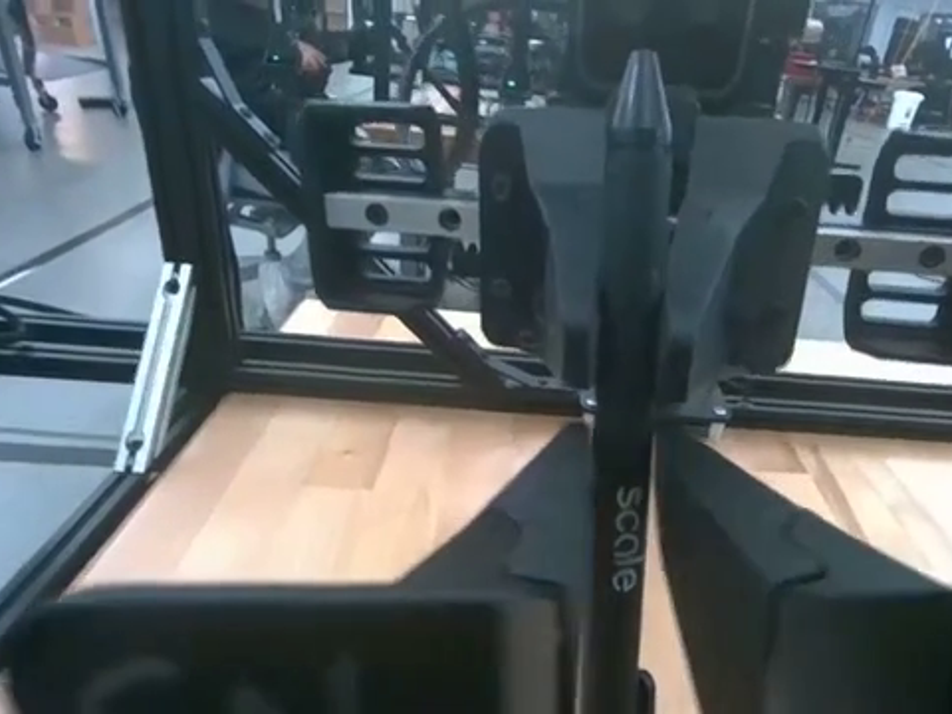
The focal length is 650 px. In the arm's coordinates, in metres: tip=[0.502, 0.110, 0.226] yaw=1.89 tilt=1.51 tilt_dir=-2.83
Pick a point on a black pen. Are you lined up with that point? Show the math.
Black pen: at (615, 357)
Going straight down, the gripper lands at: (630, 465)
Offset right in the image ~ -0.006 m
Offset up in the image ~ -0.006 m, after correcting for the viewing angle (in raw pixels, the point is above the landing spot)
Image right, in the arm's axes = (cos(yaw), sin(yaw)) = (cos(1.89), sin(1.89)) = (-0.314, 0.949)
Image up, in the arm's axes = (-sin(yaw), cos(yaw)) = (-0.949, -0.314)
Move = offset right * image right + offset up * image up = -0.006 * (-0.314, 0.949) + (-0.006) * (-0.949, -0.314) = (0.008, -0.004) m
Target = tip + move = (0.502, 0.110) + (0.008, -0.004) = (0.510, 0.106) m
Length of the move = sqrt(0.008**2 + (-0.004)**2) = 0.009 m
Lined up (within 0.02 m)? 0.009 < 0.02, so yes
